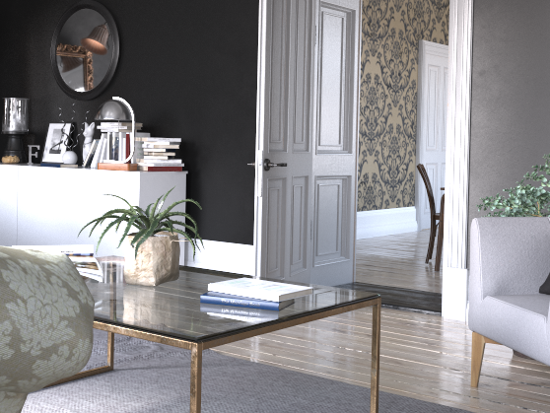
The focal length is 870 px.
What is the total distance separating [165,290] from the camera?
130 inches

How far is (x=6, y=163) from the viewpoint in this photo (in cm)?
792

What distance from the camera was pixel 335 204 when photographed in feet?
22.9

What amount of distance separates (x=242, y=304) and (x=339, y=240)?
409cm

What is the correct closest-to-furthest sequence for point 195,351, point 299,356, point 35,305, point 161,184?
point 35,305 < point 195,351 < point 299,356 < point 161,184

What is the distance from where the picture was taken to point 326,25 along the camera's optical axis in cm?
672

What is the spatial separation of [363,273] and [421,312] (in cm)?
172

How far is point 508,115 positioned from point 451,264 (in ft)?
3.41

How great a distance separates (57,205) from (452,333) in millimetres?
3440

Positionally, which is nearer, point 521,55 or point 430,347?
point 430,347

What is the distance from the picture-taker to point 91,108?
7.85 m

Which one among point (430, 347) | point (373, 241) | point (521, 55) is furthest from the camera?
point (373, 241)

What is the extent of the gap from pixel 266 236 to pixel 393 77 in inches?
238

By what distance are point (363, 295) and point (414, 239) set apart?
25.0 feet

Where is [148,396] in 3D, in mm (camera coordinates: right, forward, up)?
(-557, 3849, -833)

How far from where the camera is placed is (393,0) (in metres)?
11.1

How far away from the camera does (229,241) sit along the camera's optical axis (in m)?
7.00

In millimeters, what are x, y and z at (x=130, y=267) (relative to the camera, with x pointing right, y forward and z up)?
(-559, 3368, -237)

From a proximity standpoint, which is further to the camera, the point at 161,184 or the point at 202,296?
the point at 161,184

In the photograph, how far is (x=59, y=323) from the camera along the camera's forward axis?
1.34m

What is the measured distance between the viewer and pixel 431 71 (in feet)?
39.6

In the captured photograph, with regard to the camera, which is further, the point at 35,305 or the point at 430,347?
the point at 430,347

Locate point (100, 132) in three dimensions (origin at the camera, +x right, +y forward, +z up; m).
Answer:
(-1.58, 7.79, 0.67)
